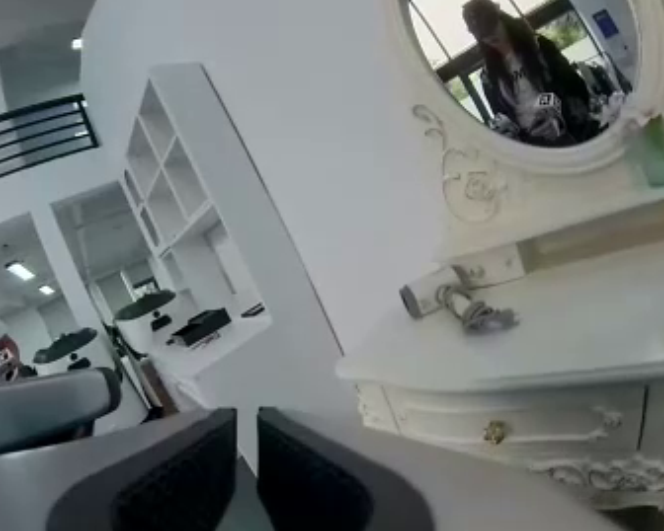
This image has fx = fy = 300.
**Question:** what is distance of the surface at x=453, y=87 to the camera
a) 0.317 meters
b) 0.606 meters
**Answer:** b

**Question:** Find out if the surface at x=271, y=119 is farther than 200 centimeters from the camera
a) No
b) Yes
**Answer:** a

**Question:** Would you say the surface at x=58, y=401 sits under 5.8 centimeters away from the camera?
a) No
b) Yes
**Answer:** a

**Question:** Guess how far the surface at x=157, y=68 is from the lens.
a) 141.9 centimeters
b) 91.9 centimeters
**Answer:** b

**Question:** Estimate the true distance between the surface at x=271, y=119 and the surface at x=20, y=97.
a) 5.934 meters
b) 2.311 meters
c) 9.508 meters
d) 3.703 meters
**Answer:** d

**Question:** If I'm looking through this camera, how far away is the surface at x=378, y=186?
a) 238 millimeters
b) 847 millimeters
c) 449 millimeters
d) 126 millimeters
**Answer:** b

